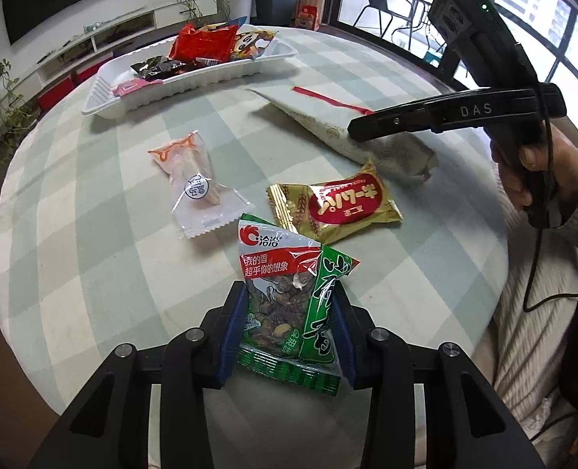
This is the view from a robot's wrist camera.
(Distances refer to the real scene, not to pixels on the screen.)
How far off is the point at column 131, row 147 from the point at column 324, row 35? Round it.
0.47 metres
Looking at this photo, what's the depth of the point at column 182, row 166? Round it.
0.17 metres
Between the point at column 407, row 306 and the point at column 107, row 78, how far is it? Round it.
0.49 metres
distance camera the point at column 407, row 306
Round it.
0.14 metres
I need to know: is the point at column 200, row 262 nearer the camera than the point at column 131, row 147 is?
yep
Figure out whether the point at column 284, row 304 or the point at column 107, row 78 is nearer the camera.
the point at column 284, row 304
